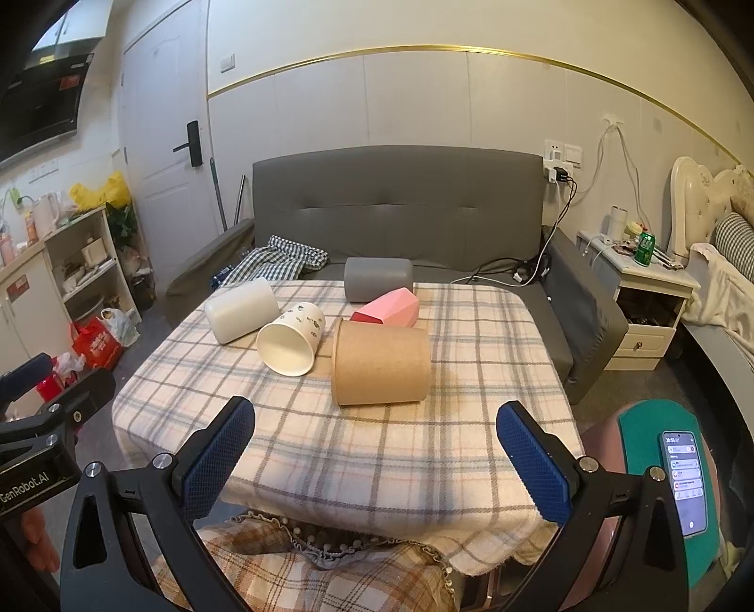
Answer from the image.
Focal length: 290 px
| width of the brown paper cup at x=381, y=364 in scene (meters) | 0.085 |
